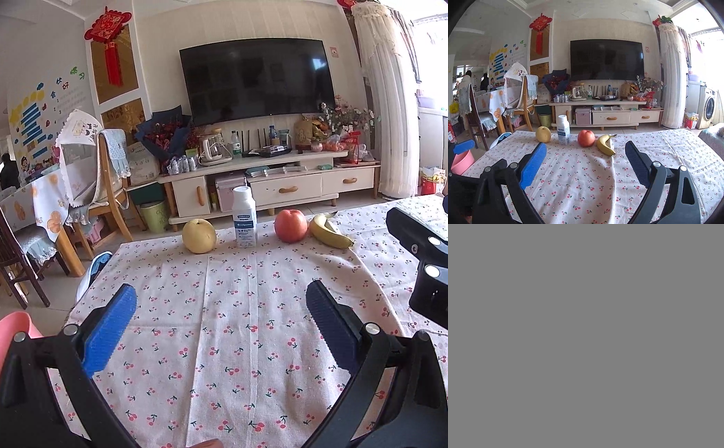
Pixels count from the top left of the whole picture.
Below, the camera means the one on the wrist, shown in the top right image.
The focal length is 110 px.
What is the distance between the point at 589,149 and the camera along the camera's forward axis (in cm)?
43.8

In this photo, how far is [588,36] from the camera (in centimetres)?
147.0

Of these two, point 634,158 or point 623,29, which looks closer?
point 634,158

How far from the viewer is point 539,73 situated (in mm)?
1692

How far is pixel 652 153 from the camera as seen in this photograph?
14.18 inches

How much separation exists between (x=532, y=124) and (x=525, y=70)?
1039 mm

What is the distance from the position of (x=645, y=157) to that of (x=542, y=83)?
194.2cm

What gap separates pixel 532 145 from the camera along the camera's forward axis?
465 millimetres

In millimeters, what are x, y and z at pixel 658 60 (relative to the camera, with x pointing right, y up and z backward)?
(1316, 982, -1437)

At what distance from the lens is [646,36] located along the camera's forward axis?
4.371 feet

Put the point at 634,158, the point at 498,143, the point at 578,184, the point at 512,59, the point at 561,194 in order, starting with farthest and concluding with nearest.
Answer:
the point at 512,59 > the point at 498,143 > the point at 578,184 > the point at 561,194 > the point at 634,158

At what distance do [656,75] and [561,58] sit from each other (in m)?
1.72

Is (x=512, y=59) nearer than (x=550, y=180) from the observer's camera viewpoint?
No

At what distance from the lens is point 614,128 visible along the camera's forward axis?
5.318 ft

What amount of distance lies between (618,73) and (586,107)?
75.9cm

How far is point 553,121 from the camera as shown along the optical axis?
171.3cm

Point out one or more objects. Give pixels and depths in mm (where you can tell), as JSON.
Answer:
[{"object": "yellow pear", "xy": [543, 134], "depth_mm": 473}, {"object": "TV cabinet", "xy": [603, 113], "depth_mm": 1492}, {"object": "pink bin", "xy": [461, 161]}, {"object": "banana", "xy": [604, 145], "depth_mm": 411}, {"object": "cherry-print tablecloth", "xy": [586, 172], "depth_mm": 312}, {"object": "red apple", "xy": [586, 138], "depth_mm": 444}]

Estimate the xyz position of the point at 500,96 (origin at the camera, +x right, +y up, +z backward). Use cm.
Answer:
(-121.6, 24.5, -112.9)
